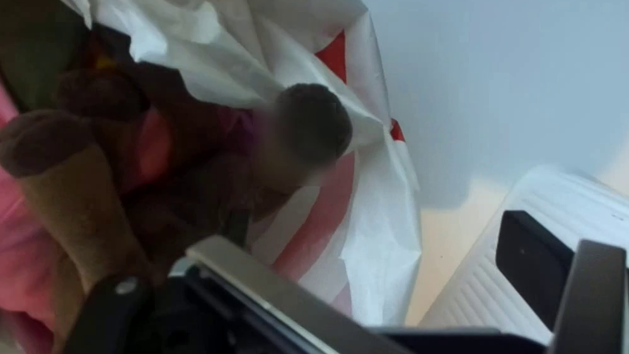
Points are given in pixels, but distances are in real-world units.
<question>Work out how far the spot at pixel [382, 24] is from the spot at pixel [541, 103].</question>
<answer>0.101 metres</answer>
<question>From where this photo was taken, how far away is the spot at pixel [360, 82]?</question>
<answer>0.198 metres</answer>
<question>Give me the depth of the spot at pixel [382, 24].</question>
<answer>0.263 metres</answer>
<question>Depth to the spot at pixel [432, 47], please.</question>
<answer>0.265 metres</answer>
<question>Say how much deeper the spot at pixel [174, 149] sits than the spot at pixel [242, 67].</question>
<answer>0.027 metres</answer>
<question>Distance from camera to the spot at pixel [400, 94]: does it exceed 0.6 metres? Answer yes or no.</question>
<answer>no</answer>
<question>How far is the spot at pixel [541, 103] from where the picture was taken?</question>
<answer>0.270 metres</answer>
